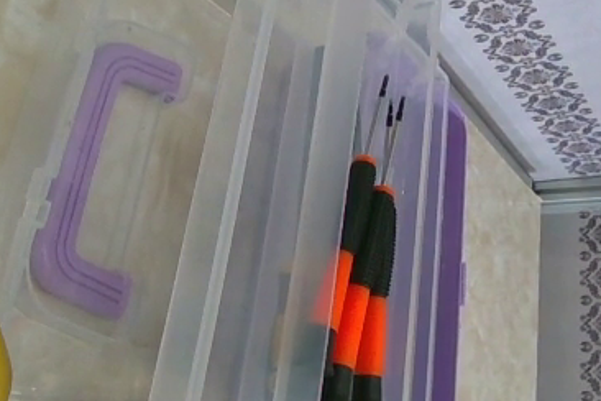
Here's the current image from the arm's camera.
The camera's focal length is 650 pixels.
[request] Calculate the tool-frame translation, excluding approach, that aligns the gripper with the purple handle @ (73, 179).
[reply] 116 millimeters left; 79 millimeters down.
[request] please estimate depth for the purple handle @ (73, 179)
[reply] 290 millimeters.
